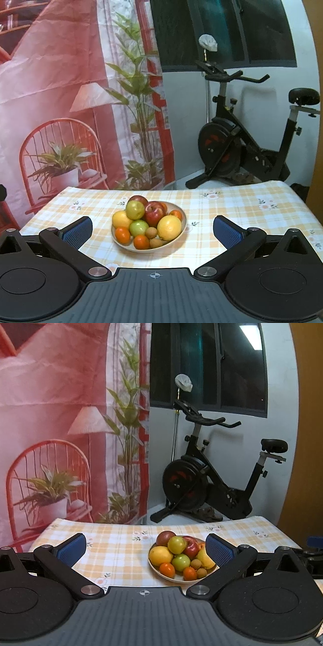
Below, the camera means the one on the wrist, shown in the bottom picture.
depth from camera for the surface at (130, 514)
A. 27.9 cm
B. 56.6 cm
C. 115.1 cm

C.

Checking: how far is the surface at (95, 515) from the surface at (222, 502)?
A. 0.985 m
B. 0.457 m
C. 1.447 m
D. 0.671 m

A.

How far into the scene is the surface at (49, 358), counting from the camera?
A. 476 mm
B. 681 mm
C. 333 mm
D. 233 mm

A.

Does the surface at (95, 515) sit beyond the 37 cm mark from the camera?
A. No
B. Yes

B.

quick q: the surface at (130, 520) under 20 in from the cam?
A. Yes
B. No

B.

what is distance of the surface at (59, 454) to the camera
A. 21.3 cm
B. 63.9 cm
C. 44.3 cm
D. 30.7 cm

B.

